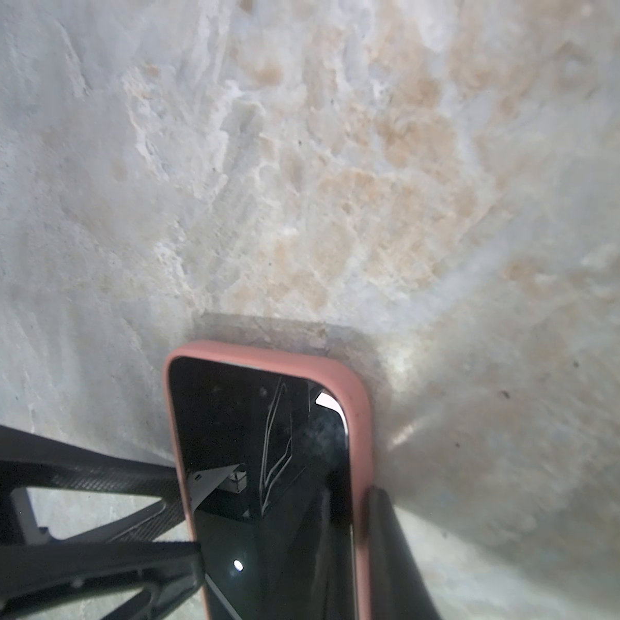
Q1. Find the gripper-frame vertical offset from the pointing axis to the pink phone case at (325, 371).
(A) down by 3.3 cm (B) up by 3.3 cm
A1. B

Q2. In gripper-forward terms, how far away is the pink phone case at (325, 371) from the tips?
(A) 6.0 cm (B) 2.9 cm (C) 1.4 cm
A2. C

